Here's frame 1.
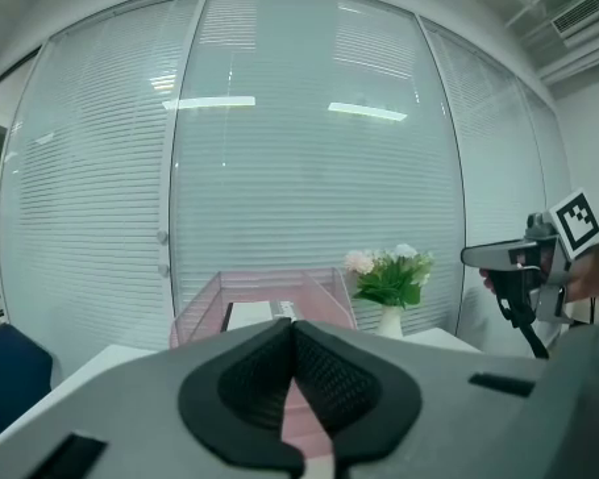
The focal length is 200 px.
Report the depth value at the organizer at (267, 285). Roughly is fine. 53 centimetres
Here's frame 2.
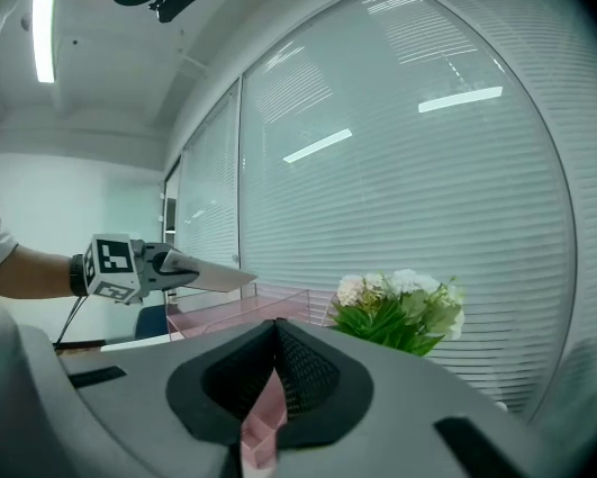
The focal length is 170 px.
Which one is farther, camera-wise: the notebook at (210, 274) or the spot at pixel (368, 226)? The spot at pixel (368, 226)
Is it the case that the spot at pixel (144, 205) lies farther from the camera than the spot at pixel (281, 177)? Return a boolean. True
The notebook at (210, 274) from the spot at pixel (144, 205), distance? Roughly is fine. 260 centimetres
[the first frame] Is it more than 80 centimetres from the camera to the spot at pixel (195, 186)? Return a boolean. False
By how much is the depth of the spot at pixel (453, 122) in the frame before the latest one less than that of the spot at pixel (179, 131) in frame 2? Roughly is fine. 109 centimetres
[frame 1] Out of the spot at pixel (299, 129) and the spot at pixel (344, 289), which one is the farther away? The spot at pixel (299, 129)
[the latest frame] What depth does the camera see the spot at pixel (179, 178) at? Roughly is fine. 151 centimetres
